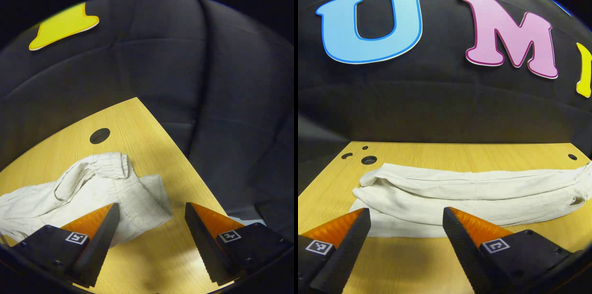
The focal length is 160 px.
If I'm looking through this camera, how far away is the white trousers at [478, 192]? Measure in cm. Digits only.
Answer: 35.5
What is the distance between the camera and the point at [434, 106]? Measure in cm. Digits only.
Answer: 46.7
Which has more distance from the camera: the point at [424, 140] or the point at [327, 83]?
Answer: point at [424, 140]
how far is the white trousers at [478, 192] from the point at [327, 83] in real life
Measure in cm. Digits only.
Answer: 57.3
How far is the point at [530, 94] from me, looking through this camera? Measure in cm. Digits only.
Answer: 43.8
camera to the point at [359, 84] distance pls
Measure in cm. Digits only.
Answer: 37.3
Which is more close to camera, the point at [502, 98] or the point at [428, 73]?
Answer: point at [428, 73]
What's the length of the vector from the point at [428, 73] to the point at [434, 106]? Measure in cm. Digits only.
Answer: 12.5
